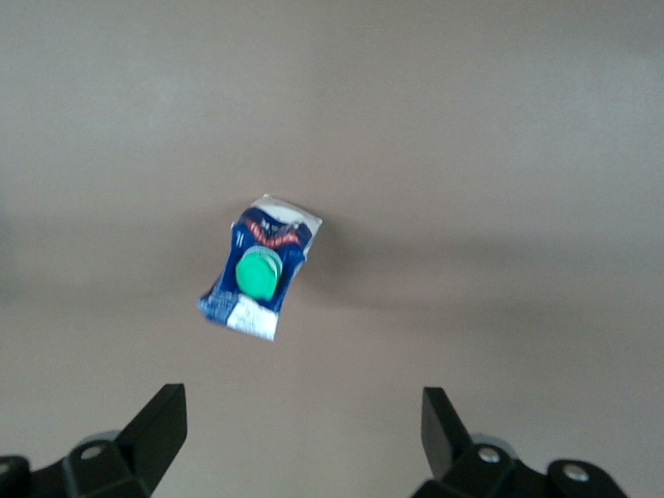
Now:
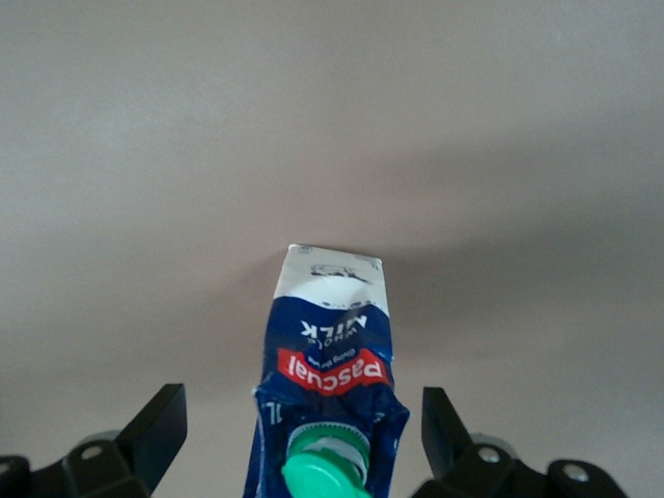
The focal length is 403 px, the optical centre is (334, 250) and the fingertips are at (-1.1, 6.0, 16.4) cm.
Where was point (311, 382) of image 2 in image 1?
[260, 239]
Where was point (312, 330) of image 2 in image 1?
[267, 225]
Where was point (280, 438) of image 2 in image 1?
[238, 254]
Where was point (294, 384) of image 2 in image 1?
[251, 233]
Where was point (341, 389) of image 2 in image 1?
[274, 248]
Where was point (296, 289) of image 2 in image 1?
[261, 208]
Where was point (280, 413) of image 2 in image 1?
[242, 242]
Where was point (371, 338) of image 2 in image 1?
[298, 232]
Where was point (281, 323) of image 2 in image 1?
[251, 214]
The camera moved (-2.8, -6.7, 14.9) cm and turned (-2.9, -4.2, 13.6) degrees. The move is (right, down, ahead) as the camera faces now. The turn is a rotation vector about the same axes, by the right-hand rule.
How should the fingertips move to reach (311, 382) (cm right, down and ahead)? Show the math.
Match in image 1: (260, 239)
Lens distortion: small
Without the rotation = (260, 239) rotated by (2.9, 4.2, -13.6) degrees = (287, 233)
Disparity in y = 233 − 382 = -149 px
Pixels from centre = 233 − 250 = -17 px
Depth = (focal length × move down − pixels from centre × move ahead) ÷ disparity = (403 × (-6.7) − (-17) × 14.9) ÷ (-149) = (-2700.1 − (-253.3)) ÷ (-149) = -2446.8 ÷ (-149) = 16.4 cm
Right of the camera = (x − centre x) × depth ÷ focal length = (311 − 334) × 16.4 ÷ 403 = -0.9 cm
Down from the camera = (y − centre y) × depth ÷ focal length = (382 − 250) × 16.4 ÷ 403 = 5.4 cm
Offset = (right, down, depth) − fingertips = (-0.9, 5.4, 16.4) − (-1.1, 6.0, 16.4) = (0.2, -0.6, 0.0) cm
Between the fingers? yes
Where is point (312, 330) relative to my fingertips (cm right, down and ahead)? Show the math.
Match in image 1: (267, 225)
Lens distortion: small
Without the rotation = (267, 225) rotated by (2.9, 4.2, -13.6) degrees = (290, 218)
Disparity in y = 218 − 330 = -112 px
Pixels from centre = 218 − 250 = -32 px
Depth = (focal length × move down − pixels from centre × move ahead) ÷ disparity = (403 × (-6.7) − (-32) × 14.9) ÷ (-112) = (-2700.1 − (-476.8)) ÷ (-112) = -2223.3 ÷ (-112) = 19.9 cm
Right of the camera = (x − centre x) × depth ÷ focal length = (312 − 334) × 19.9 ÷ 403 = -1.1 cm
Down from the camera = (y − centre y) × depth ÷ focal length = (330 − 250) × 19.9 ÷ 403 = 4.0 cm
Offset = (right, down, depth) − fingertips = (-1.1, 4.0, 19.9) − (-1.1, 6.0, 16.4) = (0.0, -2.0, 3.5) cm
Between the fingers? no
